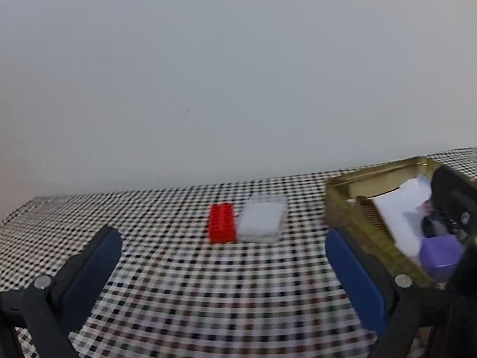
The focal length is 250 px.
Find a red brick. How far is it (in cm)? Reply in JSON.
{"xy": [221, 223], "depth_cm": 29.8}
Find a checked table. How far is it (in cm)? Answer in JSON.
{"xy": [189, 287], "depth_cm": 22.2}
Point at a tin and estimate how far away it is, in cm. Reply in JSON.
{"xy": [361, 189], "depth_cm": 29.5}
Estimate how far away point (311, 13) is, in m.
0.353
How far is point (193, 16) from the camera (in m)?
0.376
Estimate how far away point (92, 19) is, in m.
0.389
